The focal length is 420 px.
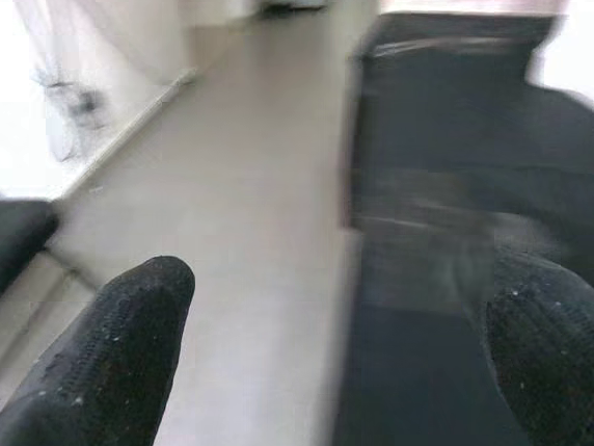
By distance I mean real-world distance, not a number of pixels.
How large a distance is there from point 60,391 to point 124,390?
0.011 m

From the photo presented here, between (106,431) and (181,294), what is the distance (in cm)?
2.7

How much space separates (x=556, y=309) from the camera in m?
0.075

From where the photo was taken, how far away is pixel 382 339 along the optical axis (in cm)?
24.6

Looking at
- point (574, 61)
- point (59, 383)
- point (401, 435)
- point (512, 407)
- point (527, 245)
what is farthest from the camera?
point (574, 61)

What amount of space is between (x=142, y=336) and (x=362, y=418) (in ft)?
0.564

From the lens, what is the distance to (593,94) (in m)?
0.495

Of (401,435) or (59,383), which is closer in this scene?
(59,383)

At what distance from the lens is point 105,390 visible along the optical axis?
67 millimetres

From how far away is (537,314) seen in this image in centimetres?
7.7

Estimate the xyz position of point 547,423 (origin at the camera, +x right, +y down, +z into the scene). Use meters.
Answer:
(0.044, 0.035, 0.075)

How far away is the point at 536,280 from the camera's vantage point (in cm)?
8.2

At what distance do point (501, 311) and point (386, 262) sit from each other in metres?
0.216

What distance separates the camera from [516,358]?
0.269 feet

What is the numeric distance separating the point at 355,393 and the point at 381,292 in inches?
2.86

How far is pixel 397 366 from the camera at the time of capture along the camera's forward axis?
23.2 cm

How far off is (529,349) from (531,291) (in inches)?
0.42

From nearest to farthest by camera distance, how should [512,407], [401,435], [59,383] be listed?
[59,383] < [512,407] < [401,435]

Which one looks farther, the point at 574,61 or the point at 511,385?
the point at 574,61

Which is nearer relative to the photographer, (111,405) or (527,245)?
(111,405)

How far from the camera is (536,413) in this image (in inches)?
3.06

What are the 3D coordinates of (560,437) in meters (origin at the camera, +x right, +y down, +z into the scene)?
(0.045, 0.036, 0.072)

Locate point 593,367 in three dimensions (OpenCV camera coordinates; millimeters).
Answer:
(46, 22, 66)
